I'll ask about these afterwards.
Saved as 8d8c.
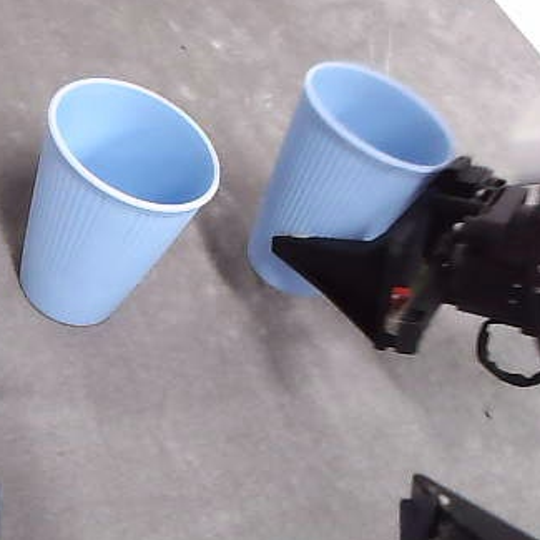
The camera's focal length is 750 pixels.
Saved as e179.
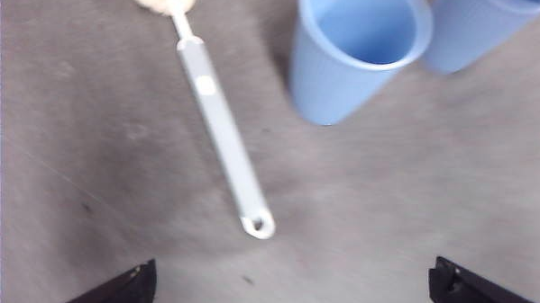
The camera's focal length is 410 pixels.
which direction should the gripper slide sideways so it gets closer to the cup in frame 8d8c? left
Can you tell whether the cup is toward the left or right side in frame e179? right
